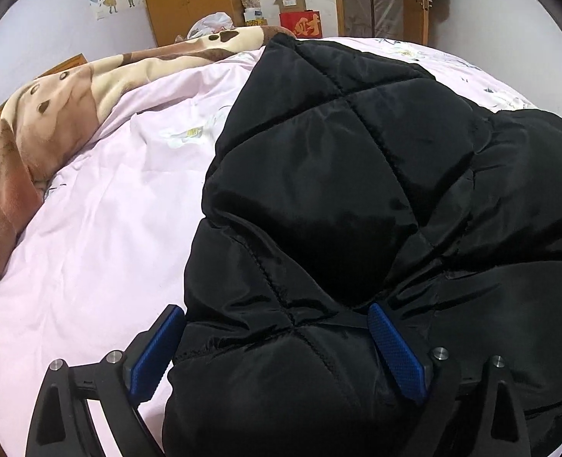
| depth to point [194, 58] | 564 millimeters |
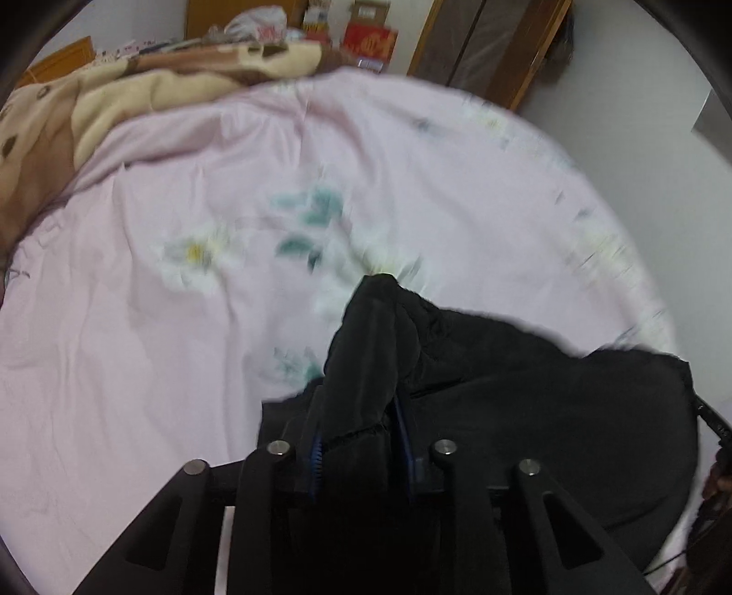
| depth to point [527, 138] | 650 millimeters |
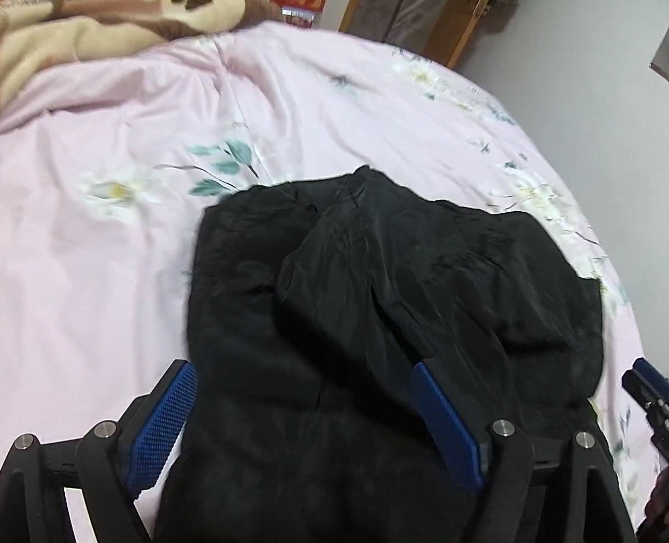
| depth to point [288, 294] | 199 millimeters |
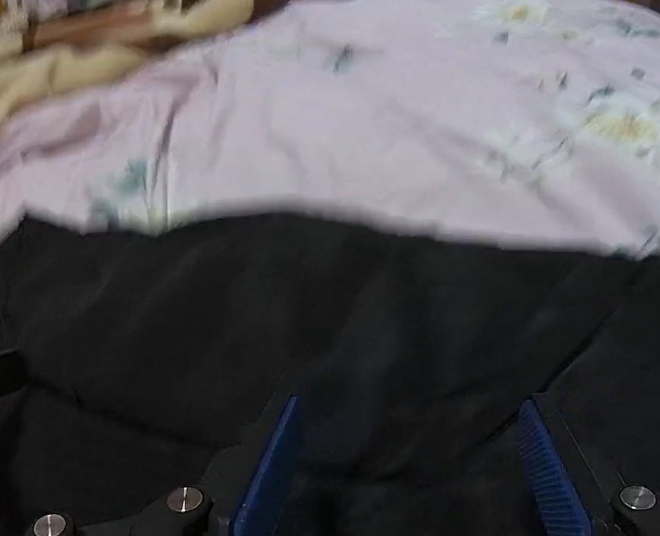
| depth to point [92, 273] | 257 millimeters |
